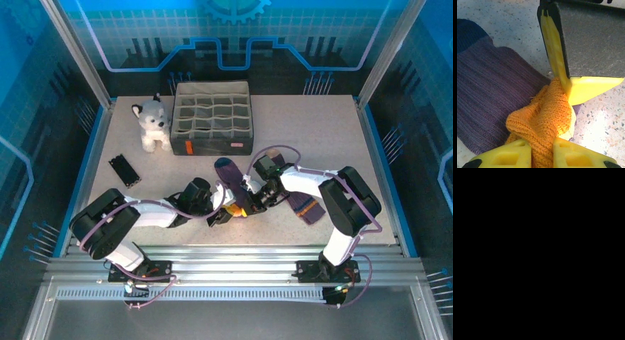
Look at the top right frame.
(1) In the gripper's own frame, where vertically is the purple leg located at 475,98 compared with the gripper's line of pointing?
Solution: 1.1 cm up
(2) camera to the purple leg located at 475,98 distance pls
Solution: 12.3 cm
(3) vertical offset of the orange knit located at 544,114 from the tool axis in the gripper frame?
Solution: 1.8 cm up
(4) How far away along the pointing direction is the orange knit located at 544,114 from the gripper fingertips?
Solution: 0.9 cm
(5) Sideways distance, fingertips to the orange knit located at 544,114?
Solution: 0.1 cm to the right
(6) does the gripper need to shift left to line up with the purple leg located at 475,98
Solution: yep
